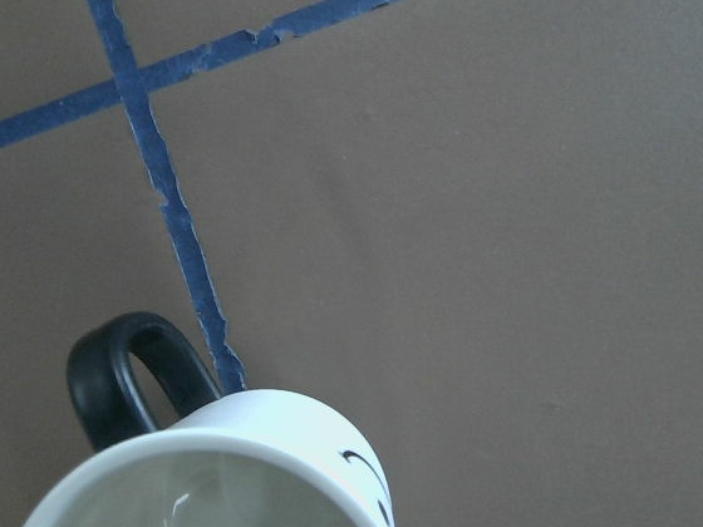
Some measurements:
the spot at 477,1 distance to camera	22 centimetres
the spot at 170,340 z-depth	20 centimetres
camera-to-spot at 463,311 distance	21 centimetres
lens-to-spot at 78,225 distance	22 centimetres
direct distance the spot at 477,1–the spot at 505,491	18 centimetres
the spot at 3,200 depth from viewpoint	22 centimetres
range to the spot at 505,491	21 centimetres
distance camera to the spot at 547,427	21 centimetres
